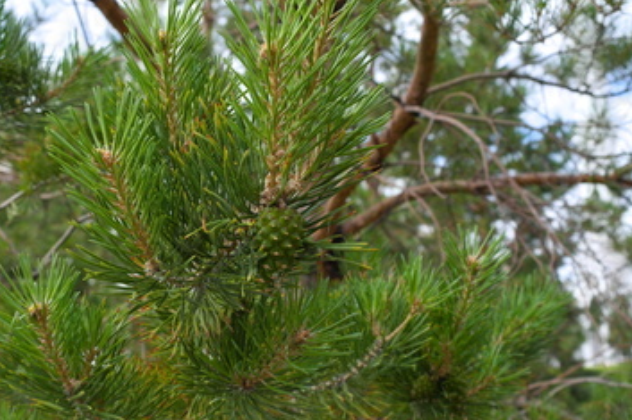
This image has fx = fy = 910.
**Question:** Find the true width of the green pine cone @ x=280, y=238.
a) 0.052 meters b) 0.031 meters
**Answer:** b) 0.031 meters

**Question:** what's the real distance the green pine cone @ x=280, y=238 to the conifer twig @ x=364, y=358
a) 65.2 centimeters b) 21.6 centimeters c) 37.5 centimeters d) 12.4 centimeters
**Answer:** b) 21.6 centimeters

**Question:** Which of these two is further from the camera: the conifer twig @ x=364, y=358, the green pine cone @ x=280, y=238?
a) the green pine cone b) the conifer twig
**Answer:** b) the conifer twig

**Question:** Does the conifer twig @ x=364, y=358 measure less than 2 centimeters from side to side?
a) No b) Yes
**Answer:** b) Yes

